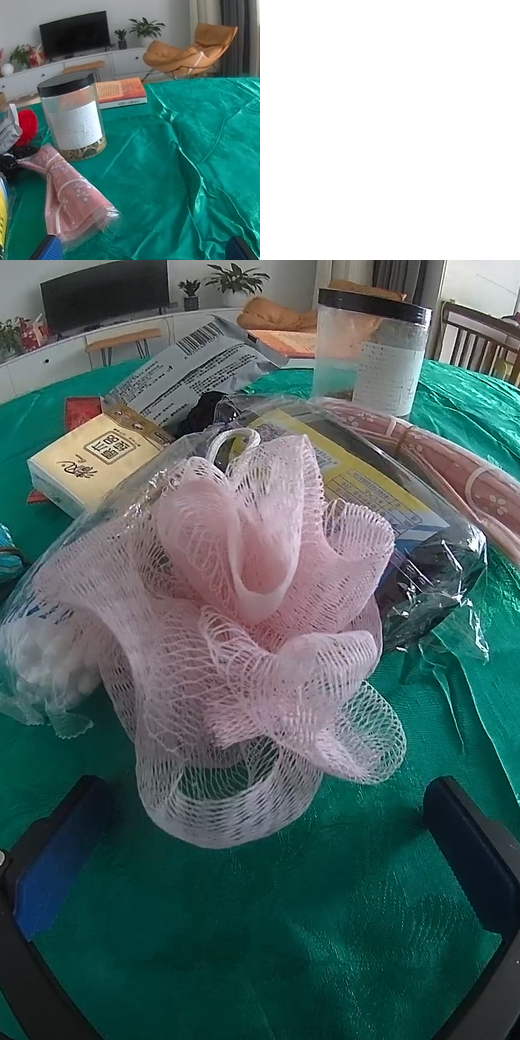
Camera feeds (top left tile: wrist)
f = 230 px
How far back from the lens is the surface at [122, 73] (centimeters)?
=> about 284.6 cm
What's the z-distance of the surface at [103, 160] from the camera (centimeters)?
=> about 33.5 cm
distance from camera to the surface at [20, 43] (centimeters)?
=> about 269.7 cm
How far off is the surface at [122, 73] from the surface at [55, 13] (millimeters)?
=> about 1178 mm
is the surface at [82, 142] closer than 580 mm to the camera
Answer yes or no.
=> yes
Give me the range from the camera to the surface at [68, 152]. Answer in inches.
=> about 12.9 in
